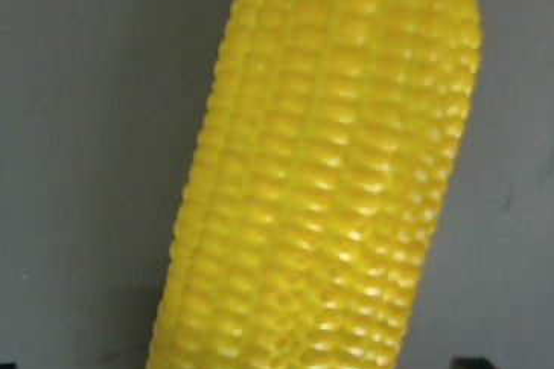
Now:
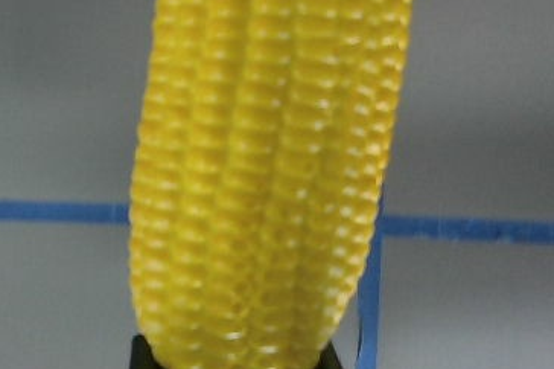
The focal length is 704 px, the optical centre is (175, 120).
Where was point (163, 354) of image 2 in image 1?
moved
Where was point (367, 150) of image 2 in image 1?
moved
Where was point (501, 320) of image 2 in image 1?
out of view
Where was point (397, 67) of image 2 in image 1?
moved
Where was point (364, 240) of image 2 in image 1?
moved
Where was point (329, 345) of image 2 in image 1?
on the gripper
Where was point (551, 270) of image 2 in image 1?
out of view
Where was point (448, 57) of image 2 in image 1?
out of view
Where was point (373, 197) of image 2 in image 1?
moved
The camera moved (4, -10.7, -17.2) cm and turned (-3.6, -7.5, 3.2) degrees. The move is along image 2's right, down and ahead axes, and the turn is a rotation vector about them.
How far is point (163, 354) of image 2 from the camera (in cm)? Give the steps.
Match in image 1: it moved, so can't triangulate
Depth by eye ≈ 13.7 cm
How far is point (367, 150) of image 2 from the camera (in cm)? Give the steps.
Match in image 1: it moved, so can't triangulate
Depth by eye ≈ 13.4 cm
